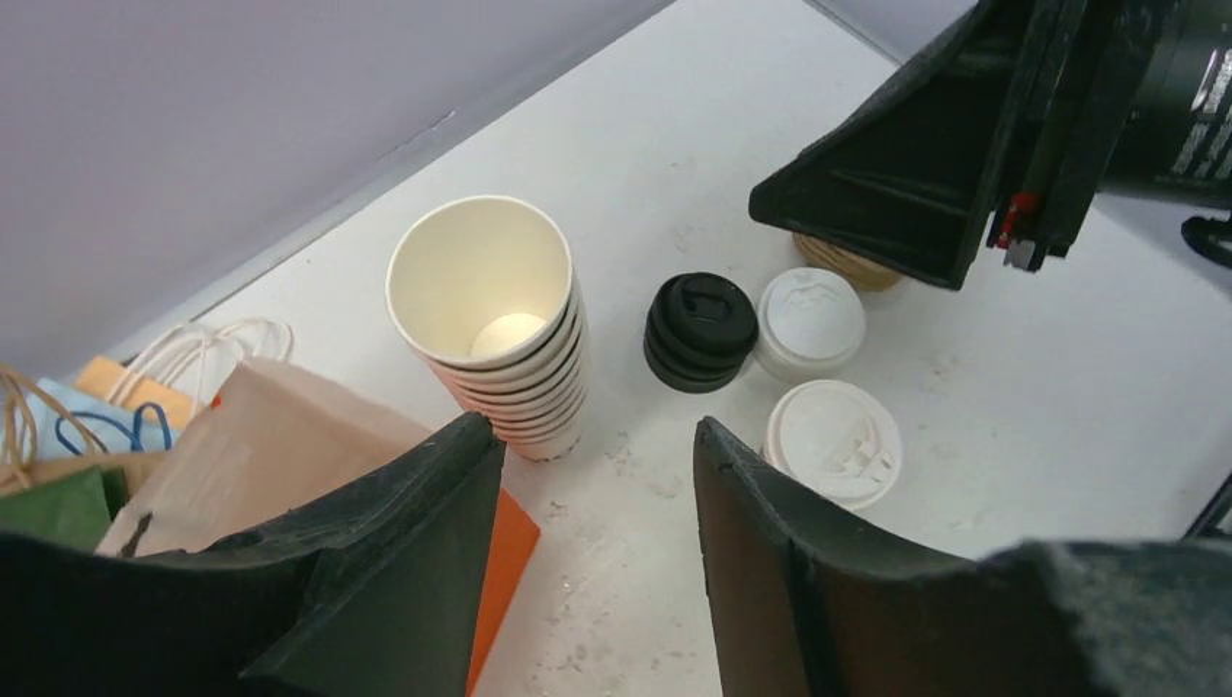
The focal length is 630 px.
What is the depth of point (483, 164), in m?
0.63
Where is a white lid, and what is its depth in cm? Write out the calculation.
Position in the image: (831, 434)
Endpoints: (779, 403), (896, 477)
Size in the image = √((896 − 779)² + (477 − 403)²) = 138 px
True size ≈ 8.5 cm
Distance = focal length × true size / size in the image = 630 × 8.5 / 138 = 38.8 cm
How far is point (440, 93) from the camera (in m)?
0.61
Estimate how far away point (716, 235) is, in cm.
60.0
